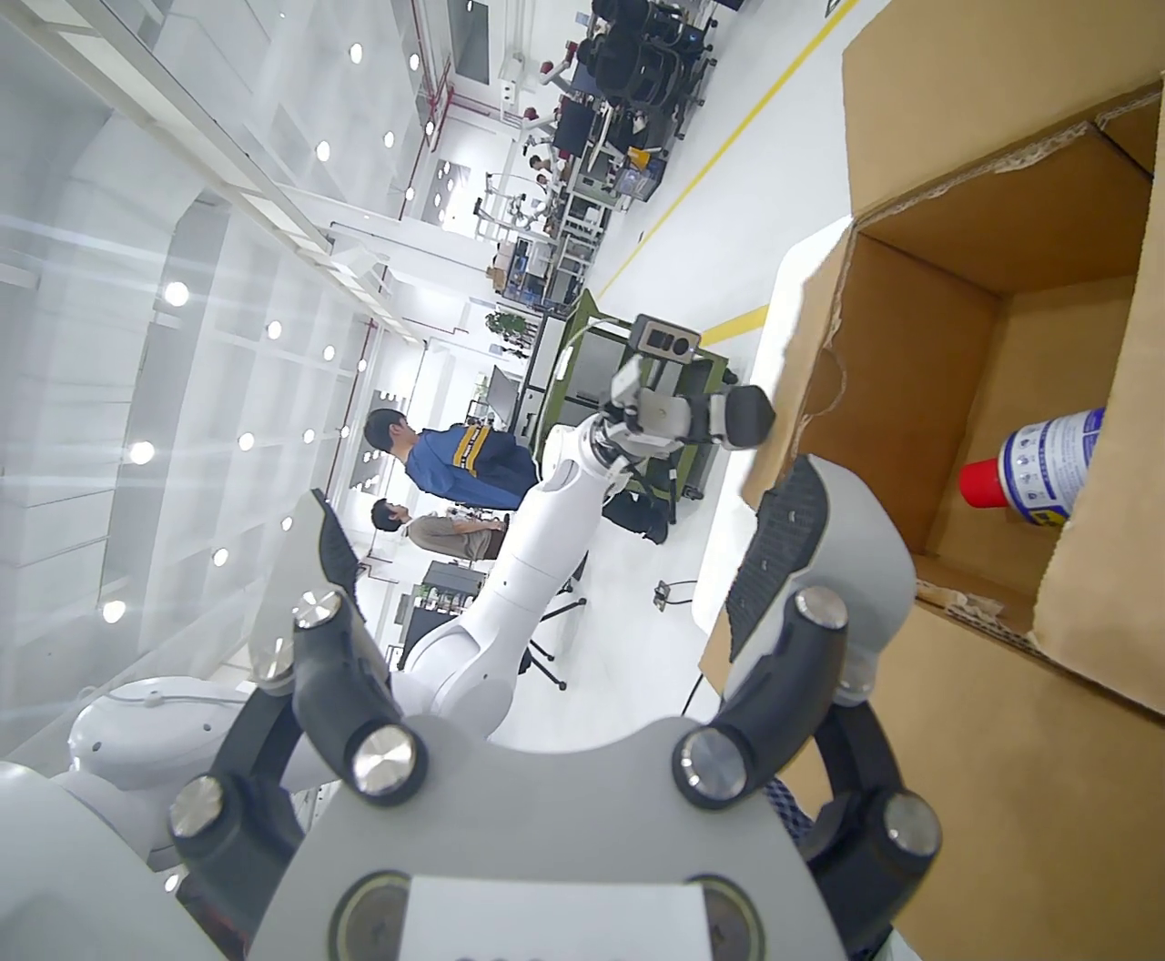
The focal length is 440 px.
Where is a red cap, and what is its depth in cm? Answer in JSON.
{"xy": [980, 489], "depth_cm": 27.6}
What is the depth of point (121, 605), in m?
3.912
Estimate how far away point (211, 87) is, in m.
3.178
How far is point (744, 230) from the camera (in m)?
2.206
